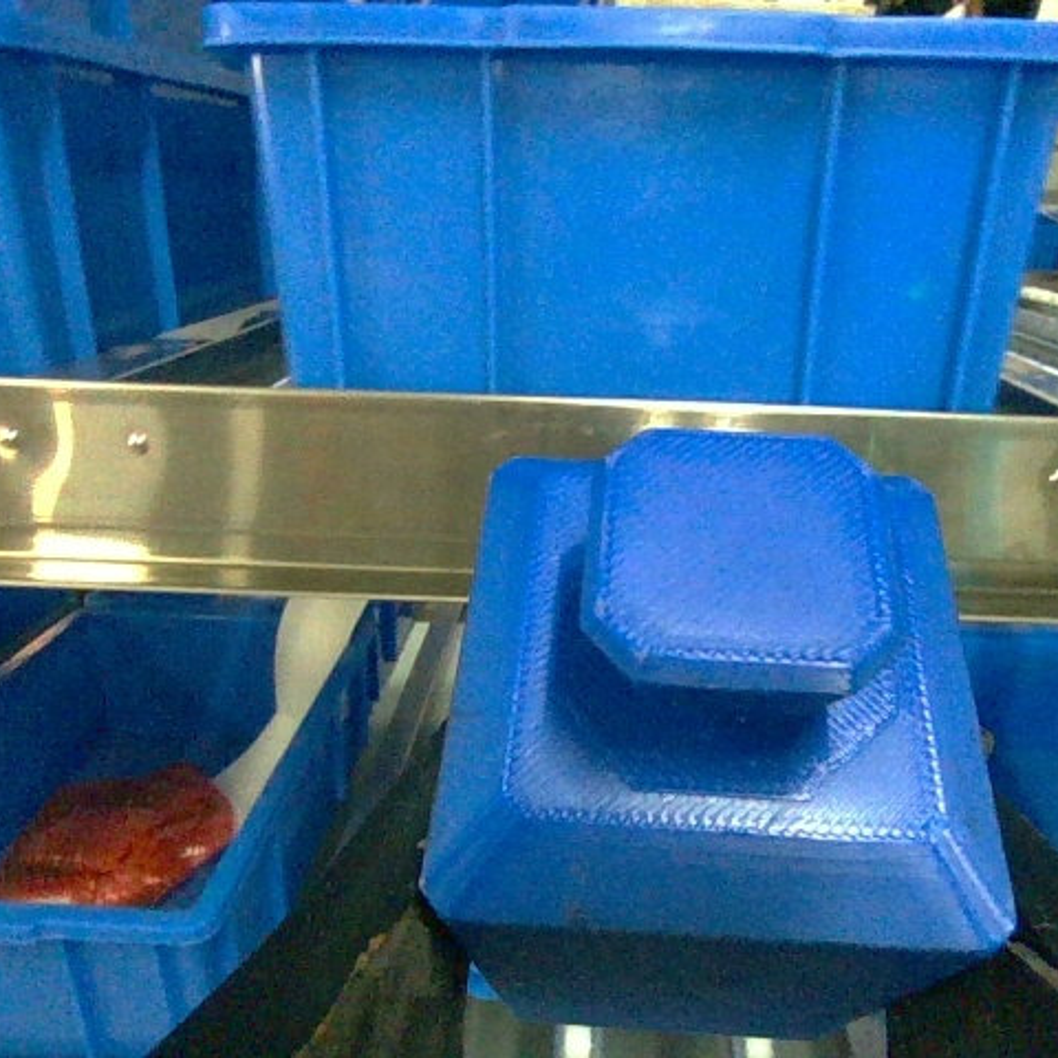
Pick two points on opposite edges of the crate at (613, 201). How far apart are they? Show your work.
Physical size ≈ 30.4 cm
Edges: (268, 190), (1030, 216)
Apparent size = √((1030 − 268)² + (216 − 190)²) = 762 px
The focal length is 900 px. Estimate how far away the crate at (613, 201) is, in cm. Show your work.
Distance = focal length × physical size ÷ apparent size = 900 × 30.4 ÷ 762 = 35.9 cm
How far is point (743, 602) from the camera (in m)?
0.062
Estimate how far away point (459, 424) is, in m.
0.373
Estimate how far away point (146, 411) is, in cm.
37.1
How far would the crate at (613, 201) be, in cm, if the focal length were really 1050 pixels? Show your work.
Distance = focal length × physical size ÷ apparent size = 1050 × 30.4 ÷ 762 = 41.9 cm
